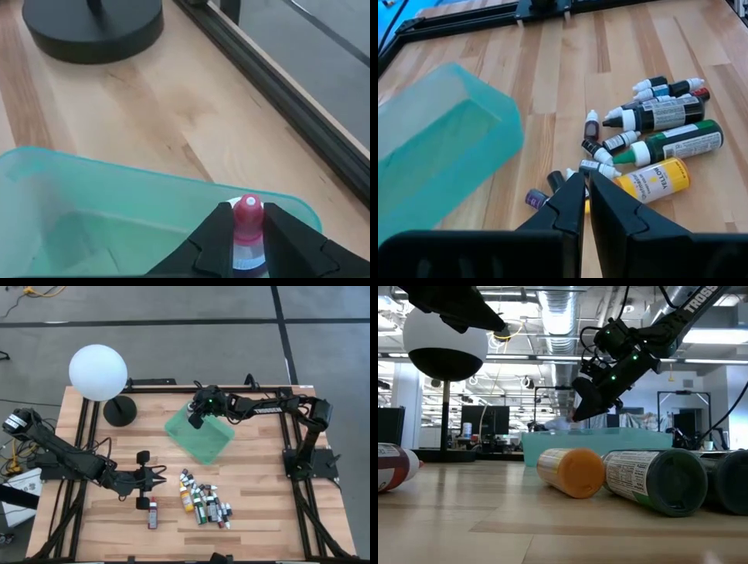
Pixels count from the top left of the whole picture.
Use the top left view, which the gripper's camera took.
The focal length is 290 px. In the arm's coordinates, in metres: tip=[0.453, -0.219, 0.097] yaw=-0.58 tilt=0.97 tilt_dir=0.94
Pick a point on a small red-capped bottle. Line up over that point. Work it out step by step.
Small red-capped bottle: pixel (247, 216)
Spot straight below the gripper: (246, 212)
Gap right in the image ≈ -0.002 m
Gap up in the image ≈ -0.005 m
Image right, in the arm's axes = (cos(yaw), sin(yaw)) = (cos(-0.58), sin(-0.58)) = (0.836, -0.548)
Image up, in the arm's axes = (-sin(yaw), cos(yaw)) = (0.548, 0.836)
Move = gap right * image right + gap up * image up = -0.002 * (0.836, -0.548) + (-0.005) * (0.548, 0.836) = (-0.004, -0.003) m
Goal = tip + move = (0.453, -0.219) + (-0.004, -0.003) = (0.449, -0.222) m
Length of the move = sqrt((-0.004)^2 + (-0.003)^2) = 0.005 m
Lined up before moving (within 0.02 m)? 0.005 < 0.02, so yes
